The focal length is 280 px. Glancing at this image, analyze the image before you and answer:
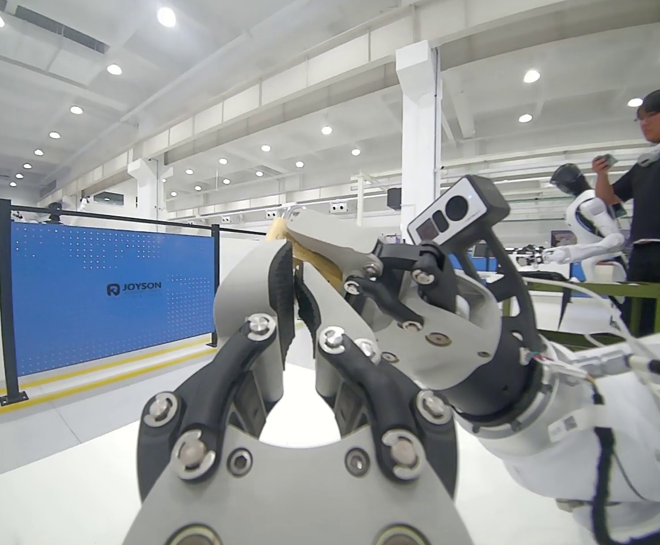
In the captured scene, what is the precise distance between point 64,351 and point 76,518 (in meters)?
1.967

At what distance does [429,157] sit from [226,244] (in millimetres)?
5081

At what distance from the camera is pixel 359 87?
7.414 metres

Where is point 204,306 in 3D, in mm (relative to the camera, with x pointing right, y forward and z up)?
(-1162, 2487, -315)

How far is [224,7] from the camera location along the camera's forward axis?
6577 mm

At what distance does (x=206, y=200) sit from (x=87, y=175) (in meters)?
5.065

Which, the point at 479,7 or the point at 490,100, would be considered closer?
the point at 479,7

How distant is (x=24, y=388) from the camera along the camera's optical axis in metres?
1.408

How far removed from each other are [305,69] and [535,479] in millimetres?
9146

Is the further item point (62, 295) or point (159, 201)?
point (159, 201)

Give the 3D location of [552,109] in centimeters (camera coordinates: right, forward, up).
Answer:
(591.7, 728.5, 430.5)

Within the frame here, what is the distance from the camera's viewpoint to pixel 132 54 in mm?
7481

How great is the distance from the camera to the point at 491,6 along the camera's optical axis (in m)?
5.197

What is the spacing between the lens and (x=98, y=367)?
176.1cm

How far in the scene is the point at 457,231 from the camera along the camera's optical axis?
208 millimetres

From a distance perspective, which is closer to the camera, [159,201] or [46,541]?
[46,541]

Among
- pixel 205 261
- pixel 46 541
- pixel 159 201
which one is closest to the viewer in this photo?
pixel 46 541

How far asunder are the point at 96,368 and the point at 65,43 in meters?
10.331

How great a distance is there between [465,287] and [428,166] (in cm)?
659.3

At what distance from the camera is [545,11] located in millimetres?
4894

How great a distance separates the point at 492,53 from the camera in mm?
5964

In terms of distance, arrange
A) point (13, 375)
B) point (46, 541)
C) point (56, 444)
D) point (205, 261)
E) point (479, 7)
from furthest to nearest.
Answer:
point (479, 7)
point (205, 261)
point (13, 375)
point (56, 444)
point (46, 541)

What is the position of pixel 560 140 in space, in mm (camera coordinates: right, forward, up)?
(6137, 7363, 3512)
